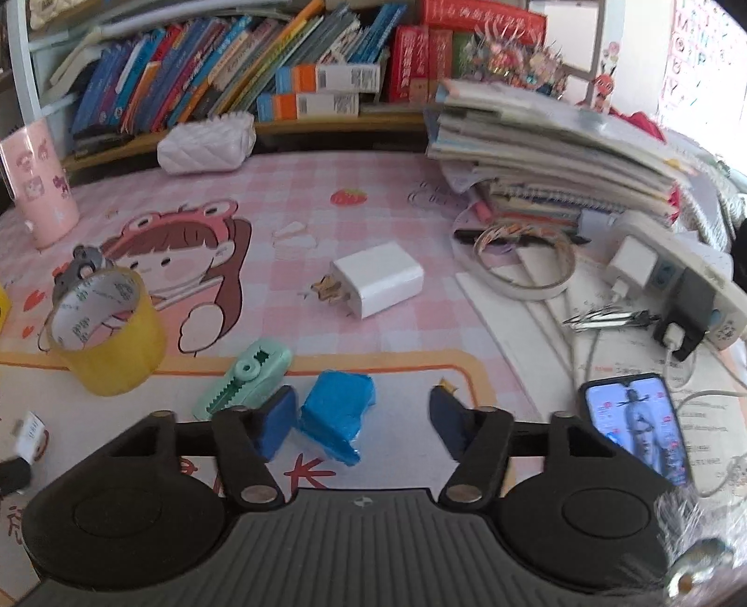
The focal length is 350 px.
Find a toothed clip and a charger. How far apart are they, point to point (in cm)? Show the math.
Toothed clip: pixel (245, 380), depth ≈ 18.4 cm
Charger: pixel (381, 278), depth ≈ 23.0 cm
Offset in the image plane ≈ 9.8 cm
Depth offset = 23.0 - 18.4 = 4.6 cm
Total distance = √(offset in the image plane² + depth offset²) = √(9.8² + 4.6²) = 10.8 cm
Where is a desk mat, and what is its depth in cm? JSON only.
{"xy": [374, 187], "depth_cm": 38.1}
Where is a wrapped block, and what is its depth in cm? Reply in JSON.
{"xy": [337, 415], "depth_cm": 16.1}
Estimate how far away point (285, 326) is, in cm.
23.5
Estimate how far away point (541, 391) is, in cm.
19.7
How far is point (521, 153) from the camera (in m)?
0.273
